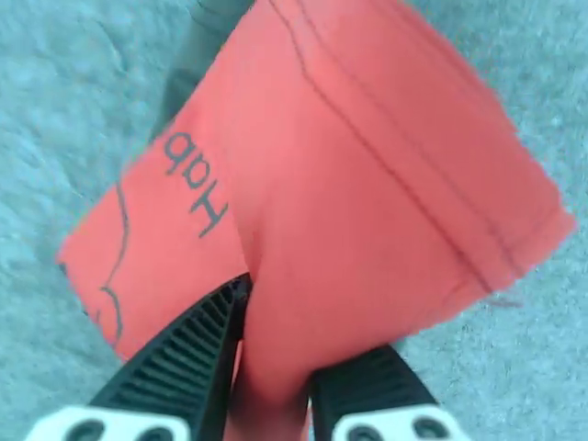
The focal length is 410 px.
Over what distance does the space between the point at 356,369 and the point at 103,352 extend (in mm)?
205

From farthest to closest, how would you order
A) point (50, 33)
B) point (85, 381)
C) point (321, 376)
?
point (85, 381)
point (50, 33)
point (321, 376)

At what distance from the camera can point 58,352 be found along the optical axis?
241 mm

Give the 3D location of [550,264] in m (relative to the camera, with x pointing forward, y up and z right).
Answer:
(0.283, -0.029, 0.169)

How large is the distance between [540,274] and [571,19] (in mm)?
162

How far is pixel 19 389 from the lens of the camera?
9.50 inches

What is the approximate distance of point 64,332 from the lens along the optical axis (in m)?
0.239

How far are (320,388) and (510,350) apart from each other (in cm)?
25.5

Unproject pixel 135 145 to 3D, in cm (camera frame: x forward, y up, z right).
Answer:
(22.4, 4.1, -9.0)

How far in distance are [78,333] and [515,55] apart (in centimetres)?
30.6

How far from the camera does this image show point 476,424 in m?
0.302

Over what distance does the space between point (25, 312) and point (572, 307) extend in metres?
0.352

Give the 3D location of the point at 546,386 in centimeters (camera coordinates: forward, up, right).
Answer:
(30.5, -12.2, 17.9)

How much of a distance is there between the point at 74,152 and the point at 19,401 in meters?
0.153

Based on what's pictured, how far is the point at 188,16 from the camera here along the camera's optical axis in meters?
0.215

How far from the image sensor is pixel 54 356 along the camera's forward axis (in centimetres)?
24.1

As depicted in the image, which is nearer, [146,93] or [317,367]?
[317,367]

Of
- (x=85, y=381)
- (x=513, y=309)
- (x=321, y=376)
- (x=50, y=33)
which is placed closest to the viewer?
(x=321, y=376)

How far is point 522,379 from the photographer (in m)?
0.300

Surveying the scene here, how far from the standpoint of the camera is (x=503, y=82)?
252mm

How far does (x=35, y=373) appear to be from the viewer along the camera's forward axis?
24.1 centimetres

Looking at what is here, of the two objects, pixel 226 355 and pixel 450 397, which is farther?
pixel 450 397
